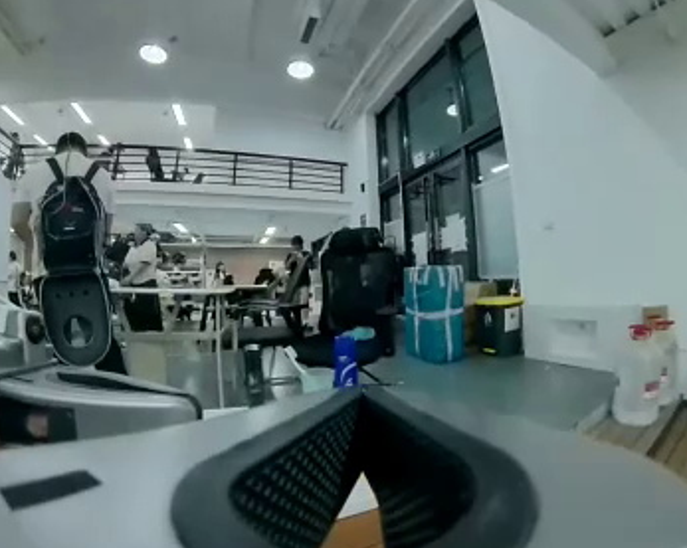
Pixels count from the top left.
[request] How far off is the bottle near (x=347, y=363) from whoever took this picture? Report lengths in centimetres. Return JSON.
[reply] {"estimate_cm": 71.6}
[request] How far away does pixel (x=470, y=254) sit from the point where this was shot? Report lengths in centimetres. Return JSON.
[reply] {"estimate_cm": 351.8}
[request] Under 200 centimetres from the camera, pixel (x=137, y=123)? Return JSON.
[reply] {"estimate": false}
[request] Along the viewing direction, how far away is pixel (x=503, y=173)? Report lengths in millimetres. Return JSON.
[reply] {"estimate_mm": 2982}
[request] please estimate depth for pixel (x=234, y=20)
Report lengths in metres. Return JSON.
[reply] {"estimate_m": 3.668}
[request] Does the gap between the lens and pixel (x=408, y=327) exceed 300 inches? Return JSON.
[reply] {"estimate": false}
